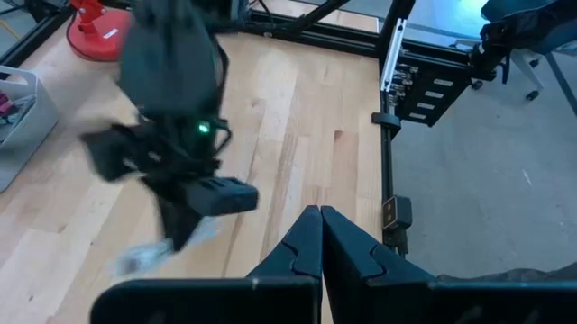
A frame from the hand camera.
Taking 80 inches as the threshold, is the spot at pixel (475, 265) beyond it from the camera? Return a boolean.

false

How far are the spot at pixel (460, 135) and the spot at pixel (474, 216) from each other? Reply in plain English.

The vector from the spot at pixel (460, 135) to the spot at pixel (474, 216) has a length of 55.6 centimeters.

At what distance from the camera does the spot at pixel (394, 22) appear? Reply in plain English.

The camera sees the spot at pixel (394, 22) at a depth of 63.7 centimeters.

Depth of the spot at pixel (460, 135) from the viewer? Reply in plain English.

The distance from the camera to the spot at pixel (460, 135) is 182.4 centimeters.

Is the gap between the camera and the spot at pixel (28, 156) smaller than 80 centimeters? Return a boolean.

true

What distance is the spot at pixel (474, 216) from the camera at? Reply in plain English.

From where the picture was taken, the spot at pixel (474, 216) is about 152.4 centimeters away.

